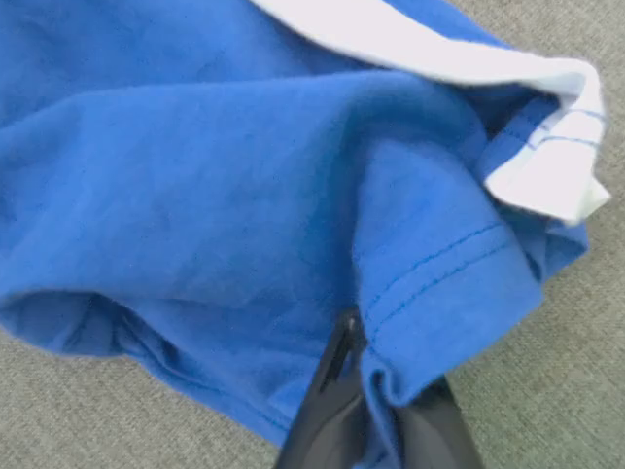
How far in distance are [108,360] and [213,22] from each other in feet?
0.314

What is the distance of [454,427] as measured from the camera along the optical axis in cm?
6.6

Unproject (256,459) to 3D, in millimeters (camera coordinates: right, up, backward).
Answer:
(-15, -60, -128)

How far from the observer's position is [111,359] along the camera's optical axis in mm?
140

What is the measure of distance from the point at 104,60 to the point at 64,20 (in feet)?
0.062

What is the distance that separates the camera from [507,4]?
0.153 meters

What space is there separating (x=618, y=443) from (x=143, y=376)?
0.431 feet

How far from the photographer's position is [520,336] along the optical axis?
12.6cm

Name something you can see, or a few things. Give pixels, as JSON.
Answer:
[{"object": "garment", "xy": [148, 152]}]

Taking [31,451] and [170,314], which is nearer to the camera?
[170,314]

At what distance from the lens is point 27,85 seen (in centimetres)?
14.5

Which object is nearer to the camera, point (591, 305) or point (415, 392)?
point (415, 392)

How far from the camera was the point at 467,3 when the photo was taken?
15.4cm

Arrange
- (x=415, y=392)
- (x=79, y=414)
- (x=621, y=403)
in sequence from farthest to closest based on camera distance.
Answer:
1. (x=79, y=414)
2. (x=621, y=403)
3. (x=415, y=392)

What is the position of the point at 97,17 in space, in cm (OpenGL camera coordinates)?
(-6.0, 6.1, -14.6)

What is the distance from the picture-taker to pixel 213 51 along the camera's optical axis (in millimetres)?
130

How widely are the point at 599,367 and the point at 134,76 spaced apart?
0.496ft

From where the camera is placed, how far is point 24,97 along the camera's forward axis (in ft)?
0.472
